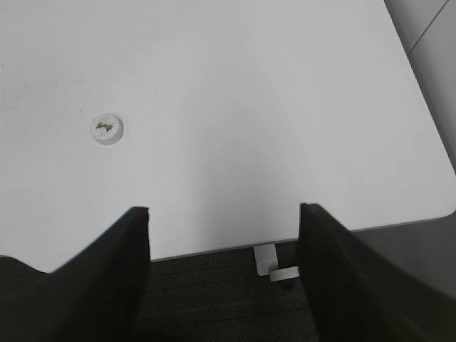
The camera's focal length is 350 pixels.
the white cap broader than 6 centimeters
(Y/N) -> N
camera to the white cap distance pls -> Approximately 35.3 centimeters
